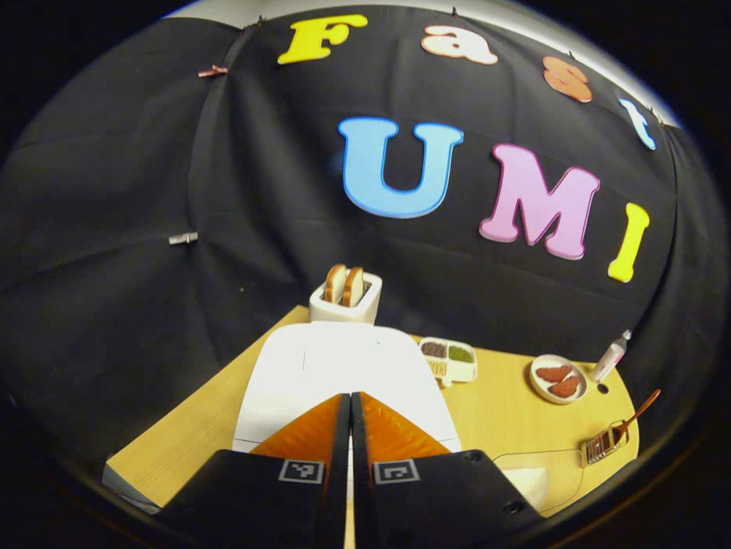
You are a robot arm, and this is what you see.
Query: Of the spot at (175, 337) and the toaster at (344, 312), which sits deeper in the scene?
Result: The spot at (175, 337) is further.
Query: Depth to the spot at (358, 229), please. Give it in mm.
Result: I'd estimate 681 mm.
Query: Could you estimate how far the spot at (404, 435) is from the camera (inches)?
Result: Roughly 3.7 in.
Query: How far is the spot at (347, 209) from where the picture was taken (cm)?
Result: Looks like 66.6 cm.
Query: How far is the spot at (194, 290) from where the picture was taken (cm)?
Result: Close to 73.0 cm.
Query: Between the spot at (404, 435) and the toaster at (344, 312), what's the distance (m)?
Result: Around 0.429 m.
